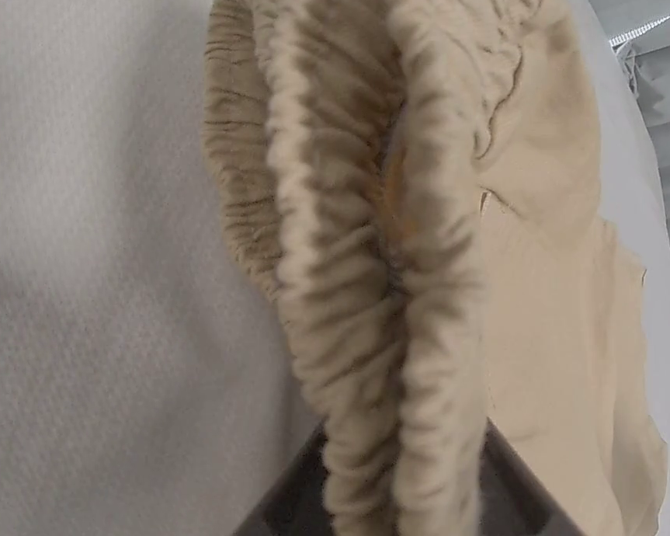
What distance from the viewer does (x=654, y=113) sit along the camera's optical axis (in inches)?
42.69

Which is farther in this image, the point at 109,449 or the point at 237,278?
the point at 237,278

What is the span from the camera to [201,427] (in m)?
0.094

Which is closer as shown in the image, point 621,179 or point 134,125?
point 134,125

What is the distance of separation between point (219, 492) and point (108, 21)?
0.385 feet

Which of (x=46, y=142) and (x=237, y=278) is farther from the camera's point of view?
(x=237, y=278)

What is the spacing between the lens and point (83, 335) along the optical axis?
0.080m

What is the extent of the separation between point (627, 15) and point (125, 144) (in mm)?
1370

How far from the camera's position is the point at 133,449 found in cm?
8.3

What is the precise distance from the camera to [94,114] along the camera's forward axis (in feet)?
0.270

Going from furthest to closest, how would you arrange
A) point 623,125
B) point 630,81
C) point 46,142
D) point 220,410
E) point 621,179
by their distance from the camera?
point 630,81 > point 623,125 > point 621,179 > point 220,410 > point 46,142

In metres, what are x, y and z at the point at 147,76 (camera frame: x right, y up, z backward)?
(-0.049, 0.045, -0.090)

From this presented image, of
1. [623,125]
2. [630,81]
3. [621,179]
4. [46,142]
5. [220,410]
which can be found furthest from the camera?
[630,81]

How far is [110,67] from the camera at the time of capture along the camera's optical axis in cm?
8.4

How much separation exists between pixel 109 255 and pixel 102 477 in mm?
47

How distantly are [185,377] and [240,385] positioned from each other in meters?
0.014

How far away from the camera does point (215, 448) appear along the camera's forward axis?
0.096m

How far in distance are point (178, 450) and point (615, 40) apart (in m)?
1.428

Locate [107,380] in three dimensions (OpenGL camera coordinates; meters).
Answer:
(-0.048, -0.025, -0.082)

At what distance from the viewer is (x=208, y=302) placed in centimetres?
9.9

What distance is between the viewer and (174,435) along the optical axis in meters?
0.090

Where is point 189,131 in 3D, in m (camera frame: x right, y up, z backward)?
(-0.038, 0.033, -0.097)

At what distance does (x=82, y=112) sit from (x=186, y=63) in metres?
0.031
